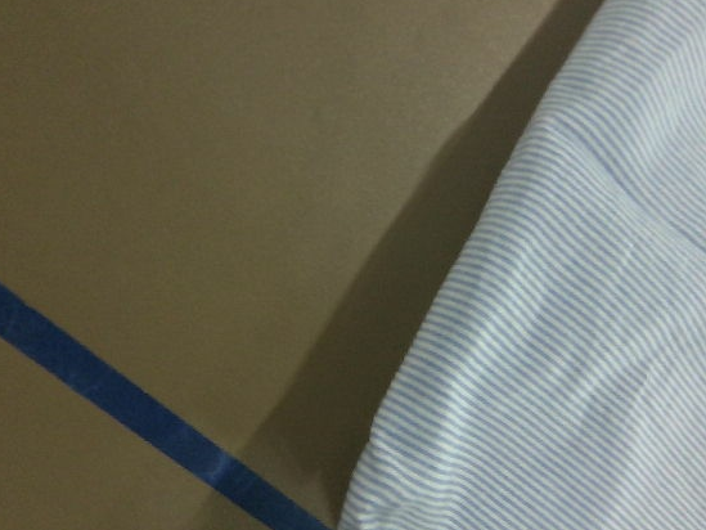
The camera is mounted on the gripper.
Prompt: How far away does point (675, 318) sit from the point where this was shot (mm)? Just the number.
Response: 206

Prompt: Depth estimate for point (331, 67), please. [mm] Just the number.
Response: 166

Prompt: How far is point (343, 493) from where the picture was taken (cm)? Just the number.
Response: 18.3

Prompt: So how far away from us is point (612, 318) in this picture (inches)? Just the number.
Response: 7.7

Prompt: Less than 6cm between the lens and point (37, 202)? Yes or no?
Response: No

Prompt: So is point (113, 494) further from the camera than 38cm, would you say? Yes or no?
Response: No

